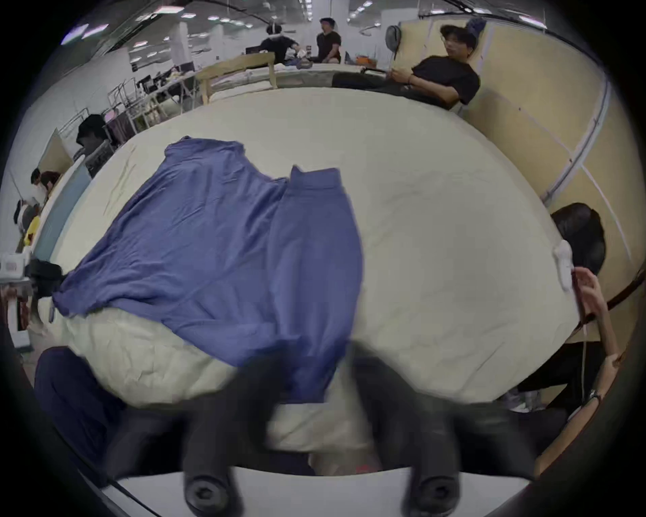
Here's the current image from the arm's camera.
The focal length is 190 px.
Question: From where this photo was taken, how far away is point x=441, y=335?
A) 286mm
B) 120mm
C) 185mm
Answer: C)

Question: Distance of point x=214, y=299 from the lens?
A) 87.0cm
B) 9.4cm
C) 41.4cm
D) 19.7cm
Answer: D)

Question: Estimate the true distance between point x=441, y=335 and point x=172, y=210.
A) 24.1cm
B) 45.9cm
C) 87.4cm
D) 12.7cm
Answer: B)

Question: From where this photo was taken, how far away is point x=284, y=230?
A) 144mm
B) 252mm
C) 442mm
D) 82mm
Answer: B)

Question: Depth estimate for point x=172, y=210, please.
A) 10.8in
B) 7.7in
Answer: A)

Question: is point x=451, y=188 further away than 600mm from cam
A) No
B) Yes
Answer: A)

